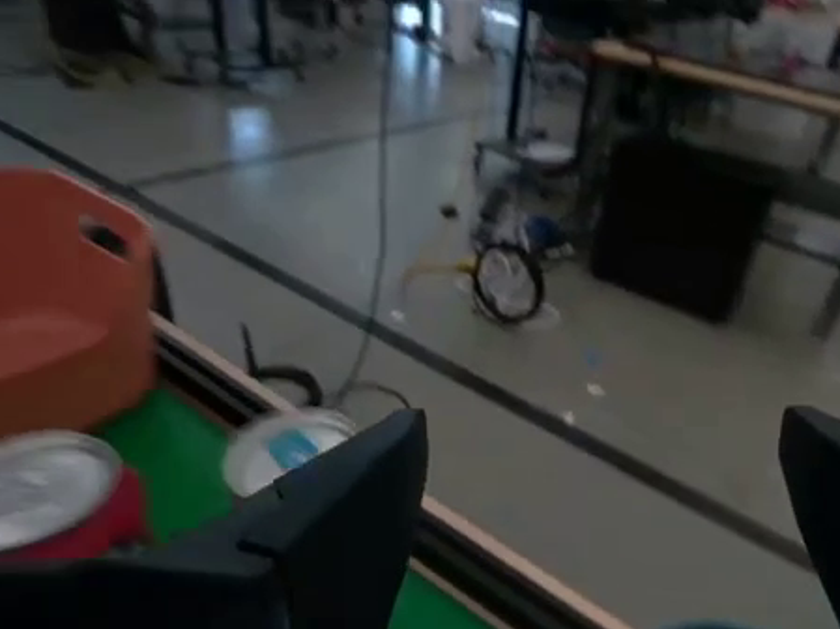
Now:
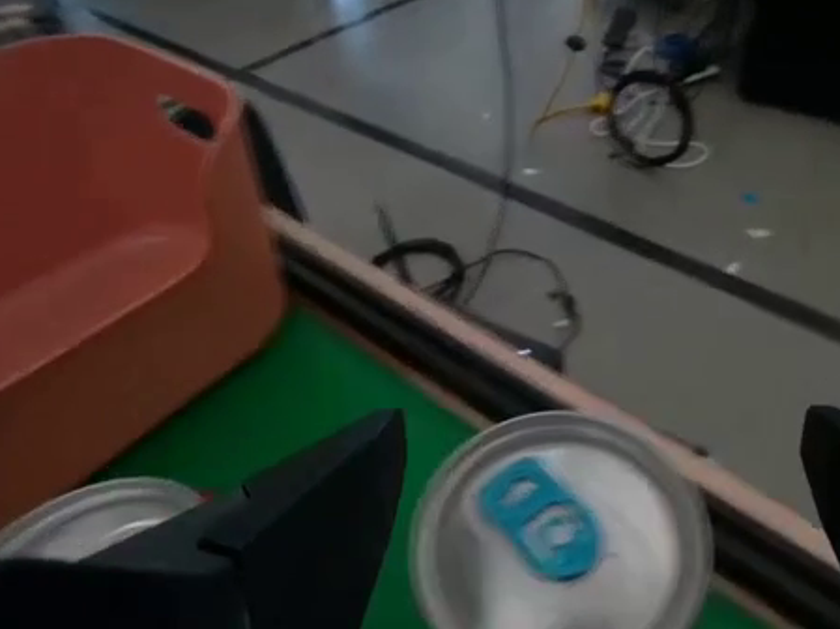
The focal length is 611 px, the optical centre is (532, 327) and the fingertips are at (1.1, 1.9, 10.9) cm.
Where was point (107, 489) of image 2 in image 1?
[46, 436]
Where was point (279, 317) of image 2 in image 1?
[144, 388]
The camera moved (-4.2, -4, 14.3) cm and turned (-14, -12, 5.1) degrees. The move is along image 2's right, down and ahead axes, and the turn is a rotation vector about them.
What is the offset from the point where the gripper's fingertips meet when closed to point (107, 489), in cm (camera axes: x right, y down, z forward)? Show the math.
Same point in image 1: (46, 436)
Lens distortion: small
Corrected for the turn = (46, 436) rotated by (14, 12, -5.1) degrees = (237, 313)
Disparity in y = 313 - 489 = -176 px
Pixels from centre = 313 - 327 = -14 px
Depth = (focal length * move down - pixels from centre * move ahead) / disparity = (611 * (-4) - (-14) * 14.3) / (-176) = (-2444 - (-200.2)) / (-176) = -2243.8 / (-176) = 12.7 cm
Right of the camera ≈ -9.0 cm
Down from the camera ≈ 3.4 cm
Offset = (right, down, depth) - fingertips = (-9.0, 3.4, 12.7) - (1.1, 1.9, 10.9) = (-10.1, 1.5, 1.8) cm
If I closed now, would that point be between the fingertips? no
